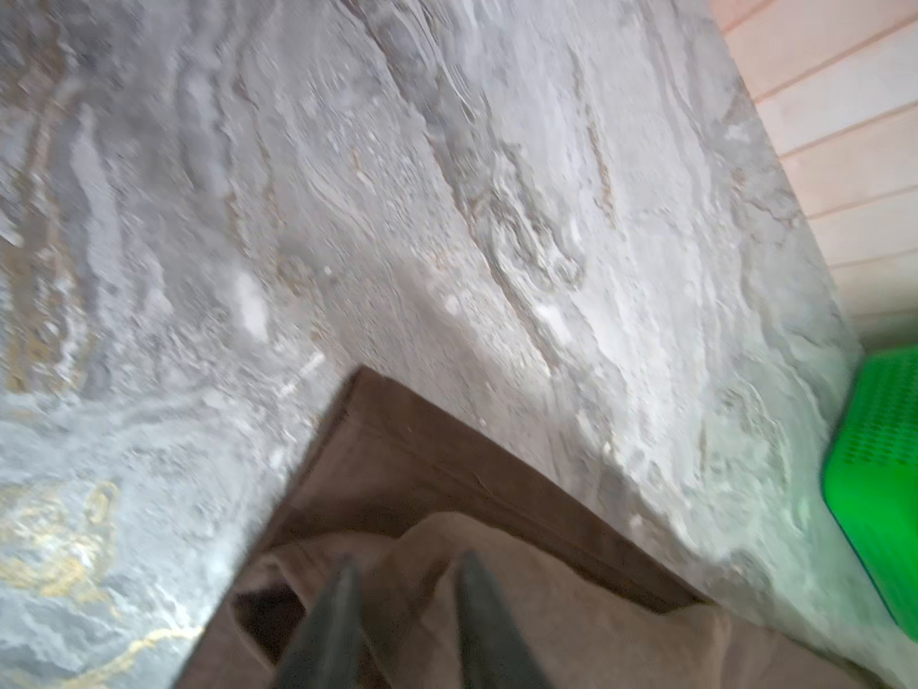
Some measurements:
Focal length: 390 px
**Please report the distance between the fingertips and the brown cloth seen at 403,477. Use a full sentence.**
The distance separating the brown cloth seen at 403,477 from the fingertips is 4.8 inches.

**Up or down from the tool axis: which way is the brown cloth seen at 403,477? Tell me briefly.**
Move the gripper down.

